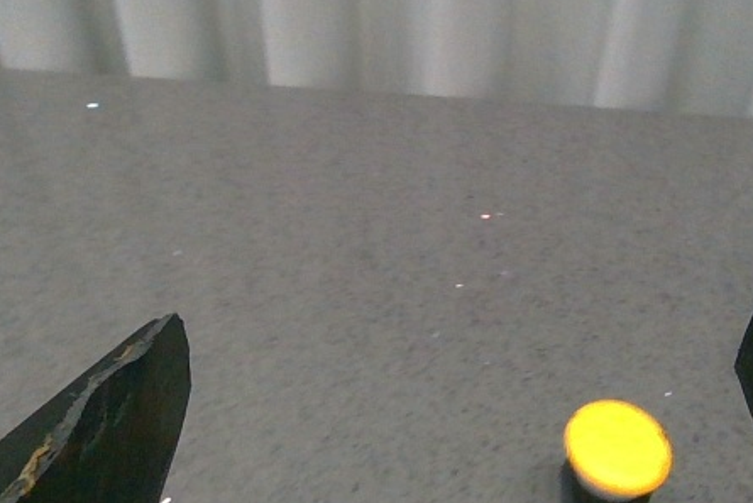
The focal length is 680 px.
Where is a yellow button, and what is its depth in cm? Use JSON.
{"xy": [616, 446], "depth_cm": 24.4}
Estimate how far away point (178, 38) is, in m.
0.673
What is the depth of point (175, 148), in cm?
57.6
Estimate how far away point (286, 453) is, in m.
0.326
